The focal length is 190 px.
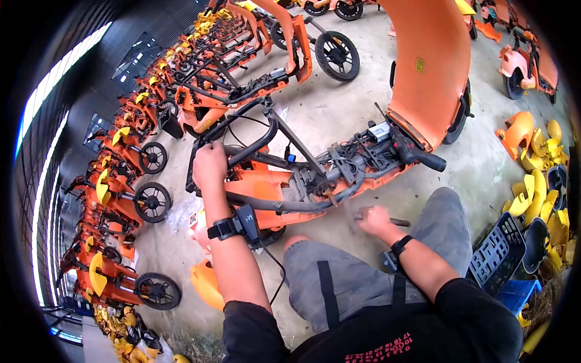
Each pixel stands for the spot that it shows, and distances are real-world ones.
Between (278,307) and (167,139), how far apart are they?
2455 mm

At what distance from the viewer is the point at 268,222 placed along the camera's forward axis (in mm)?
618

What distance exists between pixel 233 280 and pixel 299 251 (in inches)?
13.05

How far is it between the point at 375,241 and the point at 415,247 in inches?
15.12

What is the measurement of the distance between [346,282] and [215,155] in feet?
1.539

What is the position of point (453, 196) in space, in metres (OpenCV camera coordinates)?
(0.485, 0.024, 0.435)

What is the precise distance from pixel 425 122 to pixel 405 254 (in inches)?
17.32

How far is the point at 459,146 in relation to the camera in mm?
659

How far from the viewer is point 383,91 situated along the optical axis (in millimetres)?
939

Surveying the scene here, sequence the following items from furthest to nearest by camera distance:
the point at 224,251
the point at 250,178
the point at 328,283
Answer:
the point at 250,178
the point at 328,283
the point at 224,251

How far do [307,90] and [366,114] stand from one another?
0.490 metres

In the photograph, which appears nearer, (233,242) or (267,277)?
(233,242)

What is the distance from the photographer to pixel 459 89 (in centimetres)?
31.7

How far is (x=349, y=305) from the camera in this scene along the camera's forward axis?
1.317 ft

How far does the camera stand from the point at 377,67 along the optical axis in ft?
3.373

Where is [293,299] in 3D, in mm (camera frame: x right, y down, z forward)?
(-17, 330, 483)

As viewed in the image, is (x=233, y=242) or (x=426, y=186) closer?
(x=233, y=242)

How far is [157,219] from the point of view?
4.260 ft

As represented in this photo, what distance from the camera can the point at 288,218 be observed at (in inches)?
25.00

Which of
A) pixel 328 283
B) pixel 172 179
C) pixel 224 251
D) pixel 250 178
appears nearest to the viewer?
pixel 224 251

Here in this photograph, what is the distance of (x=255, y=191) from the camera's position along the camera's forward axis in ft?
2.041

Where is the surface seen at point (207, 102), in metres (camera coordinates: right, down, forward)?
(-0.653, -0.613, 1.106)

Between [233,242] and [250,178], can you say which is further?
[250,178]
